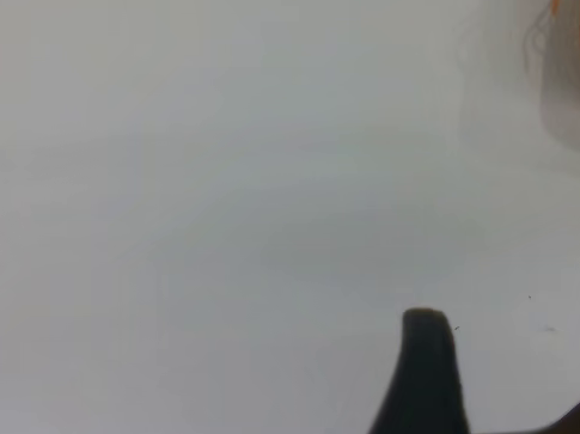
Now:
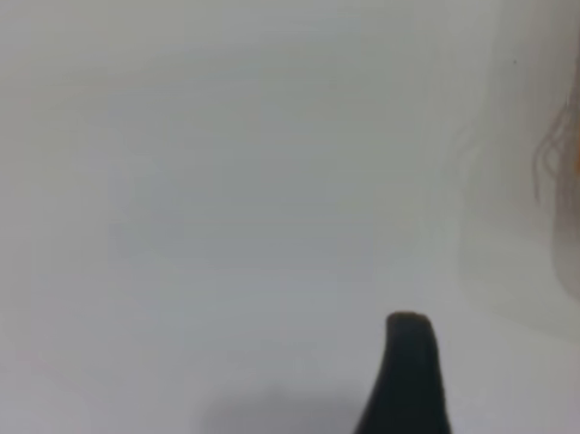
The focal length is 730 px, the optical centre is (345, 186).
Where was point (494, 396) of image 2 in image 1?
[492, 216]
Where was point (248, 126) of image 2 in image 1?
[279, 25]
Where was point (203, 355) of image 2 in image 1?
[241, 193]
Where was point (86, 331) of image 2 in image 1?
[141, 178]
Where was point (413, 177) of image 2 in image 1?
[419, 57]
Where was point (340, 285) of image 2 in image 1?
[357, 138]
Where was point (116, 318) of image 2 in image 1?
[167, 167]
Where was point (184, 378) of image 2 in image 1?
[224, 210]
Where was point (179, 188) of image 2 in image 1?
[222, 71]
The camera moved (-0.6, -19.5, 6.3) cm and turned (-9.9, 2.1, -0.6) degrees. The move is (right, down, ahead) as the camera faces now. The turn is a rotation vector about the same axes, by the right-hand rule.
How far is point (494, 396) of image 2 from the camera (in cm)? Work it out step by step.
Match in image 1: (492, 216)
Lens distortion: small
With the camera's turn undone = (492, 216) rotated by (9.9, -2.1, 0.6) degrees = (466, 91)
Parallax in y = 91 - 396 = -305 px
Pixels from centre = 91 - 186 = -95 px
Depth = (focal length * move down - pixels from centre * move ahead) / parallax = (730 * (-19.5) - (-95) * 6.3) / (-305) = (-14235 - (-598.5)) / (-305) = -13636.5 / (-305) = 44.7 cm
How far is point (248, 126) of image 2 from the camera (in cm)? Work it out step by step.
Match in image 1: (279, 25)
Lens distortion: small
With the camera's turn undone = (279, 25) rotated by (9.9, -2.1, 0.6) degrees = (250, -116)
Parallax in y = -116 - 126 = -242 px
Pixels from centre = -116 - 186 = -302 px
Depth = (focal length * move down - pixels from centre * move ahead) / parallax = (730 * (-19.5) - (-302) * 6.3) / (-242) = (-14235 - (-1902.6)) / (-242) = -12332.4 / (-242) = 51.0 cm
